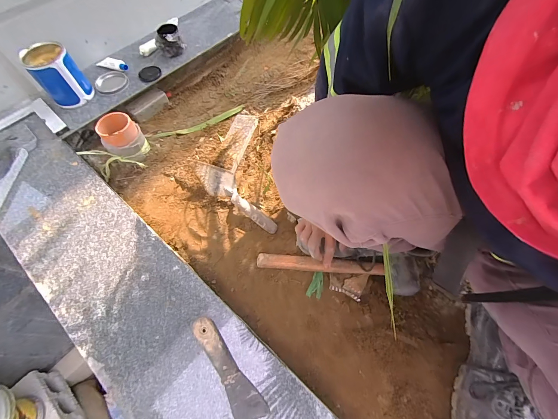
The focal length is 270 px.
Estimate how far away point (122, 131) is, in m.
0.649
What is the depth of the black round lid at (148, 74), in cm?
78.5
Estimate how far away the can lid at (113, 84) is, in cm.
76.9
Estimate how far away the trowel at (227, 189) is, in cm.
65.7
